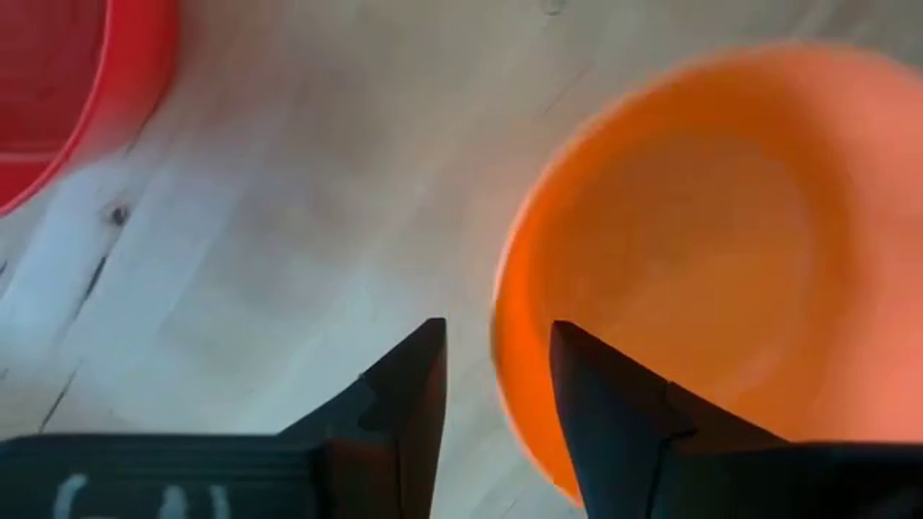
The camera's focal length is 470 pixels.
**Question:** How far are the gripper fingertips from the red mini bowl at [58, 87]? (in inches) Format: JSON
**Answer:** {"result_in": 5.6}

